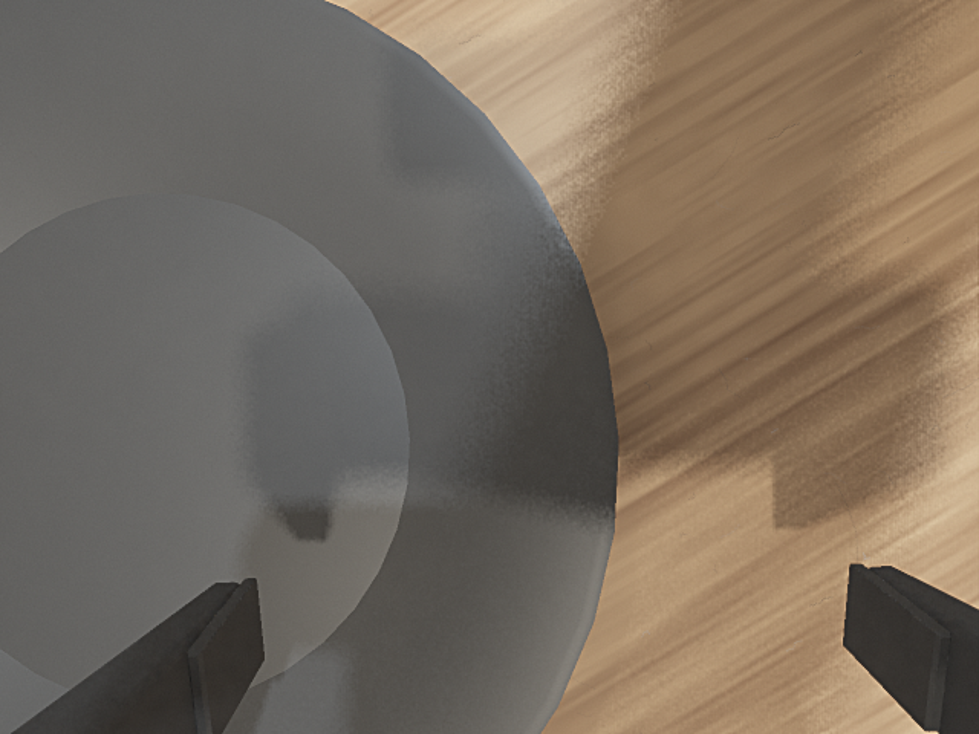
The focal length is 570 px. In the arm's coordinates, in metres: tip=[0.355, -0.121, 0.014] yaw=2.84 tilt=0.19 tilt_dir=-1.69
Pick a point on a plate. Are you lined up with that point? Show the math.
Plate: at (289, 370)
Spot straight below the gripper: (546, 576)
Gap right in the image ≈ -0.058 m
Gap up in the image ≈ 0.045 m
Image right, in the arm's axes = (cos(yaw), sin(yaw)) = (cos(2.84), sin(2.84)) = (-0.955, 0.297)
Image up, in the arm's axes = (-sin(yaw), cos(yaw)) = (-0.297, -0.955)
Move = gap right × image right + gap up × image up = -0.058 × (-0.955, 0.297) + 0.045 × (-0.297, -0.955) = (0.042, -0.060) m
Goal = tip + move = (0.355, -0.121) + (0.042, -0.060) = (0.397, -0.181) m
Length of the move = √(0.042² + (-0.060)²) = 0.073 m
Lined up (within 0.02 m)? 0.073 ≥ 0.02, so no
